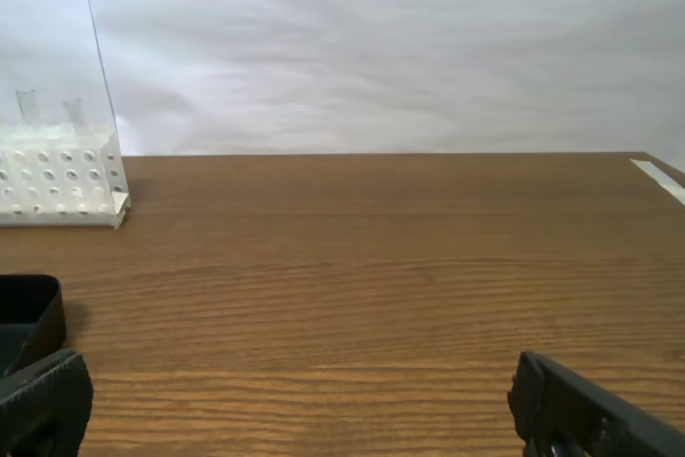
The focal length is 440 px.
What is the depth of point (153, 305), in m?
0.360
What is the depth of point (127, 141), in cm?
59.9
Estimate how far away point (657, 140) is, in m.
0.655
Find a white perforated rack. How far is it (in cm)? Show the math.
Position in the image: (17, 177)
Endpoints: (17, 128), (18, 224)
Span in the image = √((18 - 17)² + (224 - 128)²) = 96 px
True span ≈ 9.6 cm
Depth = focal length · true span / span in the image = 440 · 9.6 / 96 = 44.0 cm
